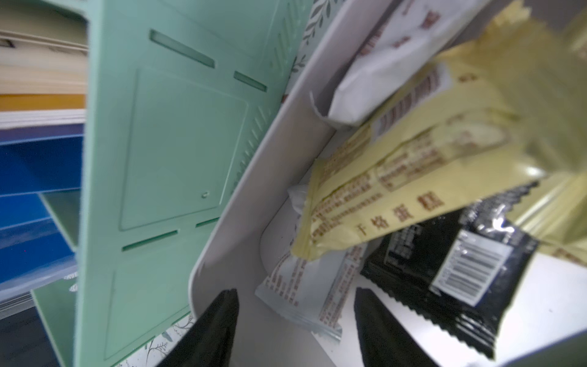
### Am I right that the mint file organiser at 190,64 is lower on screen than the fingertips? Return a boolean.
False.

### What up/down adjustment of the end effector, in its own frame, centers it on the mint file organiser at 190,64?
Move the gripper 3.6 inches up.

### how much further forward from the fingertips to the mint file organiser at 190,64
Roughly 1.0 inches.

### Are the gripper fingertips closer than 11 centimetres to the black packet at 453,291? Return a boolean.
true

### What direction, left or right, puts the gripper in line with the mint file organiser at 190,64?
My answer: left.

